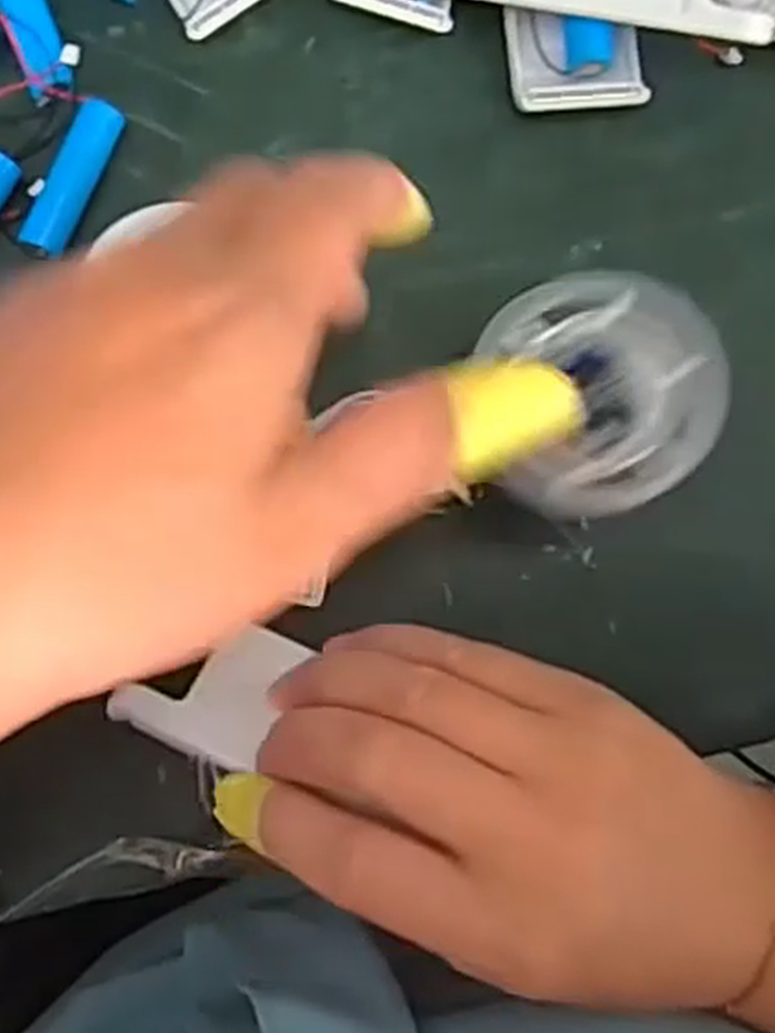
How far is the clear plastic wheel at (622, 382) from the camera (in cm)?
28.2
